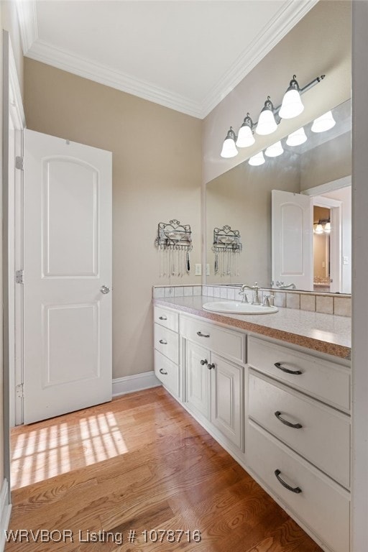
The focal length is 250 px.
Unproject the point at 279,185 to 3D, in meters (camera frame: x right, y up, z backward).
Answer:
(0.70, 0.66, -1.84)

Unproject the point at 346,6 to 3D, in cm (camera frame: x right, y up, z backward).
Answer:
(85, 141, -132)

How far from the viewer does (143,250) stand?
233 centimetres

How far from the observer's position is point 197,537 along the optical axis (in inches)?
40.9

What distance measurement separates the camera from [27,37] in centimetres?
176

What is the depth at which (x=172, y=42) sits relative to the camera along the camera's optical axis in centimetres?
185

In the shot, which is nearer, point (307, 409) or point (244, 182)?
point (307, 409)

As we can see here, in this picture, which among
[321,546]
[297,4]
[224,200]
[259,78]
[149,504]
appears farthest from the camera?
[224,200]

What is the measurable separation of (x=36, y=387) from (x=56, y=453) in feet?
1.64

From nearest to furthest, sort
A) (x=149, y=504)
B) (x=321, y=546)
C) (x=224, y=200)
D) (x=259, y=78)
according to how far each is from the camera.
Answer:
(x=321, y=546), (x=149, y=504), (x=259, y=78), (x=224, y=200)

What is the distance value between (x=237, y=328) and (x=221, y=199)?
4.90ft

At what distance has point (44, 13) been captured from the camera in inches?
65.1

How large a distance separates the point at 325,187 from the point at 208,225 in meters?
1.19

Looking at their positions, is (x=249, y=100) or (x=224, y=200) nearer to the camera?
(x=249, y=100)

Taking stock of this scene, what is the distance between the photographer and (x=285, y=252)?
1.80m

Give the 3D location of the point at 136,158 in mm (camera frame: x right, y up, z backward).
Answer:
(-437, 1075, -2309)

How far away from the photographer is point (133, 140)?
230 cm

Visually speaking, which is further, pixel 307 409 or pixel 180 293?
pixel 180 293

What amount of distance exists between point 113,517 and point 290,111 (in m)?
2.37

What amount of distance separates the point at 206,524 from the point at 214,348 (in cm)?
77

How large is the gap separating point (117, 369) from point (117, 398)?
0.79ft

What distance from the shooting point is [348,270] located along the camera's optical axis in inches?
53.8

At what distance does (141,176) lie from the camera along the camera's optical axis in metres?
2.33
